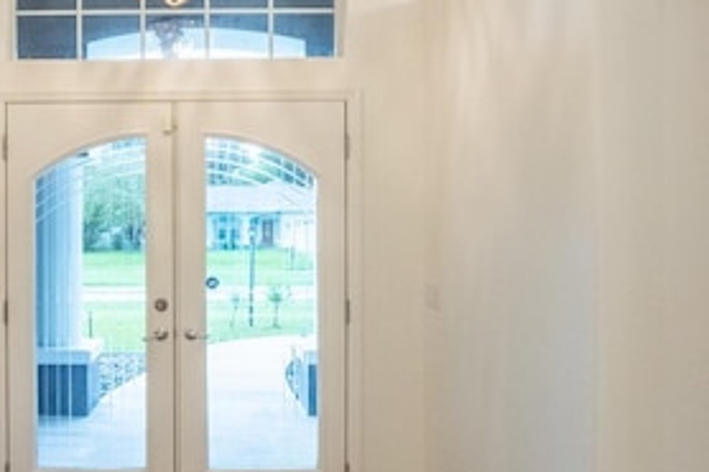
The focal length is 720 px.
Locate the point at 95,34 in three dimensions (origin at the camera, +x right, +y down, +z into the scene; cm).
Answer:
(-137, -107, 361)

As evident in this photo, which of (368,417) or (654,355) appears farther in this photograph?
(368,417)

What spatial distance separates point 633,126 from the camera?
2.34m

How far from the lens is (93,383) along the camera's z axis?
3567mm

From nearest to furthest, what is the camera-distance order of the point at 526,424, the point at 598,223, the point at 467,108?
the point at 598,223
the point at 526,424
the point at 467,108

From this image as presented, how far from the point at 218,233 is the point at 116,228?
1.74 ft

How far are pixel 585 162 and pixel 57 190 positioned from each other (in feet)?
8.10

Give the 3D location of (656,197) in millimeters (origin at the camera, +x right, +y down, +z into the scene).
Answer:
(840, -112, 2340)

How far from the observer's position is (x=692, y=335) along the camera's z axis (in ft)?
7.59

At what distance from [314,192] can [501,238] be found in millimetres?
1117

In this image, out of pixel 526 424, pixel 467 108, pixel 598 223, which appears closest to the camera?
pixel 598 223

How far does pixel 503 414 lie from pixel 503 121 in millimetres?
1127

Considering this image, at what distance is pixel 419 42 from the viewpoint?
153 inches

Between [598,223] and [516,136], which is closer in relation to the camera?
[598,223]

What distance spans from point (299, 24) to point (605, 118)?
1975 mm

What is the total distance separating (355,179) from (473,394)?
47.2 inches

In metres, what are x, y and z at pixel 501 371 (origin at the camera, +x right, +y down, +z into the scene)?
(0.53, 0.52, 3.00)

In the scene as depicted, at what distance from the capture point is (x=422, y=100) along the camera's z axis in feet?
12.7

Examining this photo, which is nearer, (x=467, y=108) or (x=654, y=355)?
(x=654, y=355)

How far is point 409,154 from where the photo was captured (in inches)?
152

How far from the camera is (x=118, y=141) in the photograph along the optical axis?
11.7 ft

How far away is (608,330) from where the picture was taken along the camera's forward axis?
2.34 meters

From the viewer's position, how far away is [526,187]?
2770 millimetres
